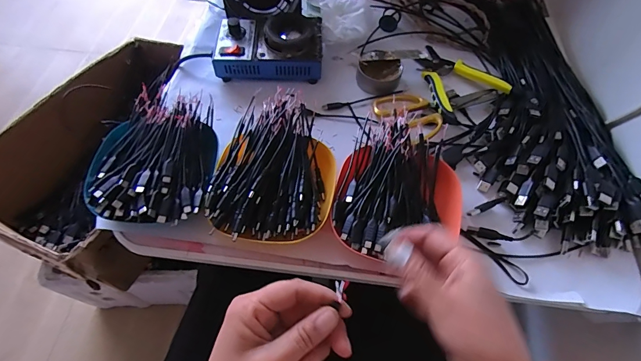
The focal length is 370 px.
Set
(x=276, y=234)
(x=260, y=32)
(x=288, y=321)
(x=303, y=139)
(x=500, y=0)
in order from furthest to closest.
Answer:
(x=500, y=0), (x=260, y=32), (x=303, y=139), (x=276, y=234), (x=288, y=321)

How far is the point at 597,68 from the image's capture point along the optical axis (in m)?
0.506

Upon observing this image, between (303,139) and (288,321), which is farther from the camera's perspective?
(303,139)

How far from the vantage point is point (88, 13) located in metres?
1.367

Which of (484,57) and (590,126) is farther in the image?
(484,57)

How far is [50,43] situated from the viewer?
4.203ft

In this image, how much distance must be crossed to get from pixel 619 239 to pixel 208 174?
460 millimetres

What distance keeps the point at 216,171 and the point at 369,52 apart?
27.9 centimetres

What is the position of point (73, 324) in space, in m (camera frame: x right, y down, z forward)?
(-0.557, 0.325, 0.830)

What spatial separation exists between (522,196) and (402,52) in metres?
0.257

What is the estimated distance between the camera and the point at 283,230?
15.05 inches

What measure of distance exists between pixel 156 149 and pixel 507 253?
409 millimetres

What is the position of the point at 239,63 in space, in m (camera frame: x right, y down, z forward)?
(-0.113, -0.162, 0.506)

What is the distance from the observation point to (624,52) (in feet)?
1.544

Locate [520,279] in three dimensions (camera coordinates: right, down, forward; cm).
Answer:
(21.2, 10.4, 38.8)

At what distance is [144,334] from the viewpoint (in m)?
0.847

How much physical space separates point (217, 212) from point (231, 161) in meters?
0.067

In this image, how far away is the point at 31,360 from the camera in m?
0.799

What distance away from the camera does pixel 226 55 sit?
19.72 inches

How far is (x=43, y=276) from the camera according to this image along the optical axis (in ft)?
2.207

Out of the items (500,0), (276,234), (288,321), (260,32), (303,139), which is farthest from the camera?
(500,0)

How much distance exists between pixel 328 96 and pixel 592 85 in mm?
370
